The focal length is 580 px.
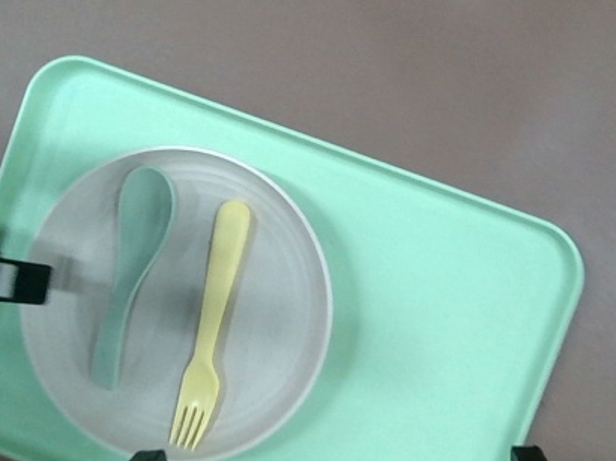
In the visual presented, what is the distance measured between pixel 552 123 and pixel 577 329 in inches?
5.19

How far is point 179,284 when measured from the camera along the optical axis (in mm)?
392

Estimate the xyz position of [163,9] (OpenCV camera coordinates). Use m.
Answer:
(-0.095, -0.146, 0.402)

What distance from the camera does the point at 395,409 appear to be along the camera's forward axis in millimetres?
368

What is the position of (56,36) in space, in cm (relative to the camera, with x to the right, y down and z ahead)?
(-16.7, -13.0, 41.5)

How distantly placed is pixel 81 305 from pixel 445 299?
23.6 centimetres

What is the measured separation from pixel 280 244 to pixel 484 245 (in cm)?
13.1

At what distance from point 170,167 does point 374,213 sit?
132 millimetres

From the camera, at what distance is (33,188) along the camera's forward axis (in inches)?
16.31

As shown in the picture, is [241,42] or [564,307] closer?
[564,307]

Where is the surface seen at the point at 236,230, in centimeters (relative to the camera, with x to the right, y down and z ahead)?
(-4.4, 0.0, 37.9)

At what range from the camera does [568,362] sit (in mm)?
350

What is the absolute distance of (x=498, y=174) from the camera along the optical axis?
0.360m

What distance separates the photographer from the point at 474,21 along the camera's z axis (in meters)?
0.363

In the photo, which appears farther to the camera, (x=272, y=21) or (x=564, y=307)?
(x=272, y=21)

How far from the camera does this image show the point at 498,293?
0.357m

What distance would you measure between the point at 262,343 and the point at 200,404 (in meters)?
0.056

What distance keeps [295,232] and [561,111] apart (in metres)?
0.185

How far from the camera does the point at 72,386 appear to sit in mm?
393

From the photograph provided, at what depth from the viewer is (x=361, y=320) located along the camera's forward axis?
1.224 feet

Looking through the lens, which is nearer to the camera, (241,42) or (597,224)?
(597,224)
